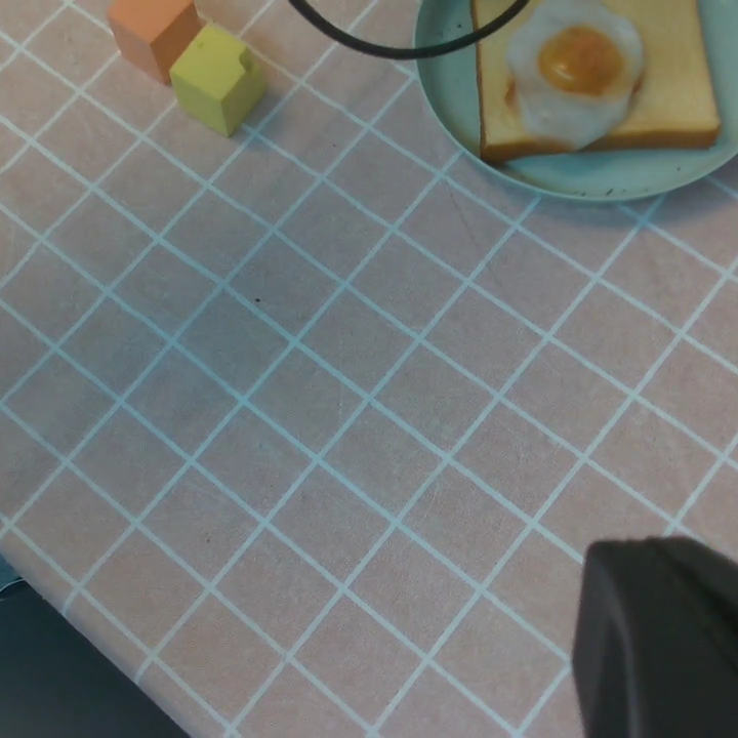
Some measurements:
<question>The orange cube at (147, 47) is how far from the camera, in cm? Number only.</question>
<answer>50.2</answer>
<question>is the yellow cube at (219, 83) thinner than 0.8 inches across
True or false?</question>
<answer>false</answer>
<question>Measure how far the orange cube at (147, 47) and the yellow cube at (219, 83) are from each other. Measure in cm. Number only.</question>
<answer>5.0</answer>
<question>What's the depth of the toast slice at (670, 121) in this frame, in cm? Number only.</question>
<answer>46.5</answer>
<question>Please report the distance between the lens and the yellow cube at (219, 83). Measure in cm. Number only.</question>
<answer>48.6</answer>
